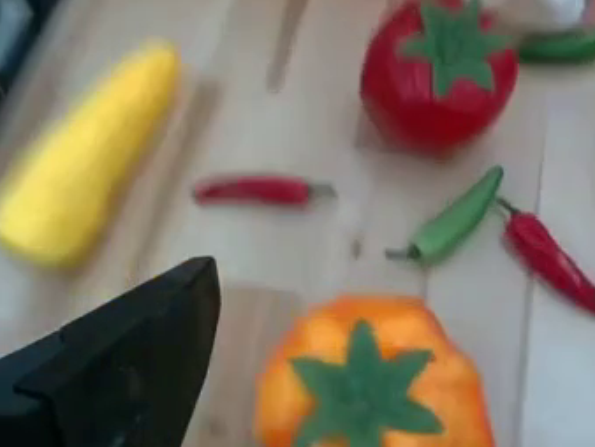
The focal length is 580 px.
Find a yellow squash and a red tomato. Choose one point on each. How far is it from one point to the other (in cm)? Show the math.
Yellow squash: pixel (88, 152), depth ≈ 24.9 cm
Red tomato: pixel (442, 76), depth ≈ 22.5 cm
Difference in the image plane ≈ 15.2 cm
Depth difference = 24.9 - 22.5 = 2.4 cm
Straight-line distance = √(difference in the image plane² + depth difference²) = √(15.2² + 2.4²) = 15.4 cm
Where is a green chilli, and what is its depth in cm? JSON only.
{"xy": [456, 215], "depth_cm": 24.9}
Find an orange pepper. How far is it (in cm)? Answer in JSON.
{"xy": [372, 398], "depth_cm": 17.2}
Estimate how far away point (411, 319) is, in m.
0.190
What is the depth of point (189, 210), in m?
0.269
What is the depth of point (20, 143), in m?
0.291
